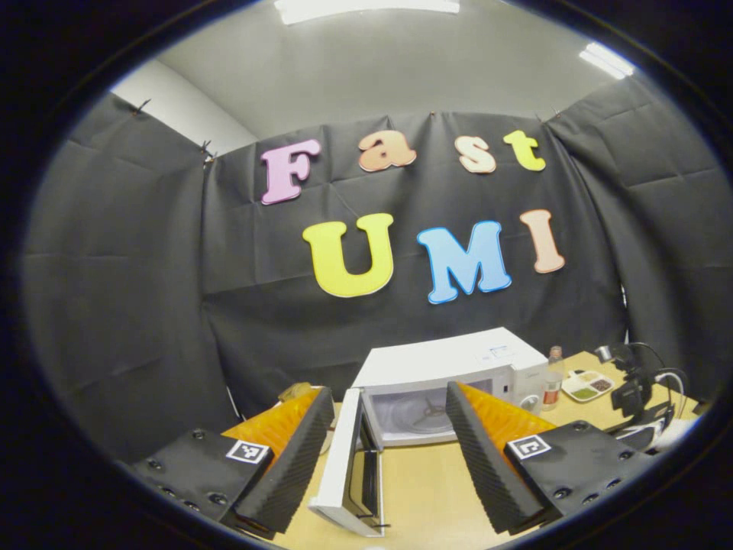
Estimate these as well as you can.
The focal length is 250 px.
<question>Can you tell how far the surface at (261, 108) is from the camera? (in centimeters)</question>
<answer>185.7</answer>
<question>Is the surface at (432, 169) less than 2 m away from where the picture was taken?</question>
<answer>Yes.</answer>
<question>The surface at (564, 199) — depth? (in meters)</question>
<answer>0.867</answer>
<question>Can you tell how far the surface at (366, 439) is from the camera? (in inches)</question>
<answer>18.6</answer>
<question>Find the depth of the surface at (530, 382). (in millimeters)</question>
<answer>381</answer>
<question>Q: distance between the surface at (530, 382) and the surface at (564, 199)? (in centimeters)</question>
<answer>106.3</answer>
